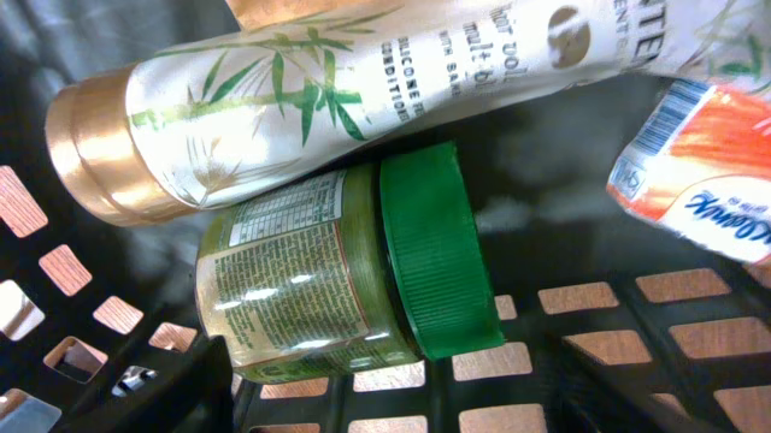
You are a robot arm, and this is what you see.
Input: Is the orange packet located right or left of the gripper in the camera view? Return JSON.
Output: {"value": "right"}
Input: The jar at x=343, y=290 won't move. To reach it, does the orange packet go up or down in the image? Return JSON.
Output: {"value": "down"}
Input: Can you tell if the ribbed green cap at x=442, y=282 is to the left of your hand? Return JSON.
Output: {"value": false}
